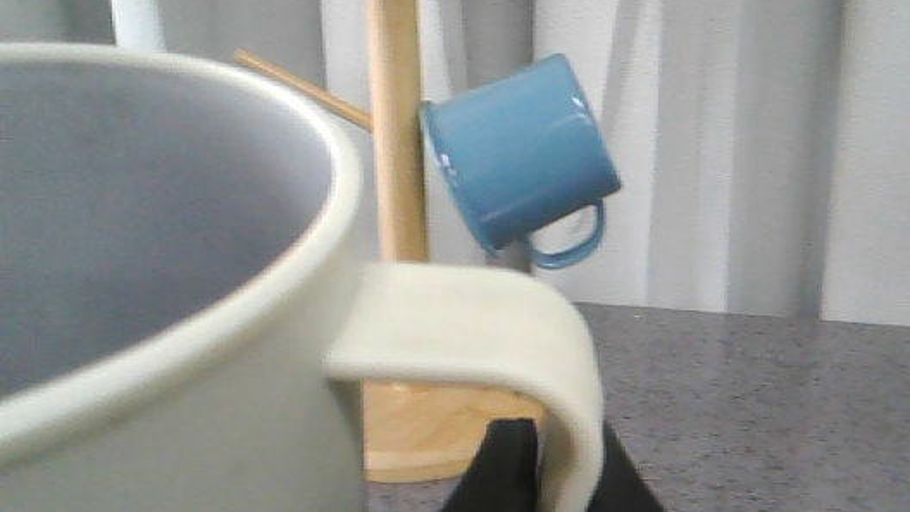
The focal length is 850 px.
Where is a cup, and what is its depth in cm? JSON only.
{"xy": [519, 147], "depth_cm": 34.7}
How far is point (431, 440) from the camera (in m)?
0.37
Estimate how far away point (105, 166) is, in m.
0.10
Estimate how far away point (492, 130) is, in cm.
34.7
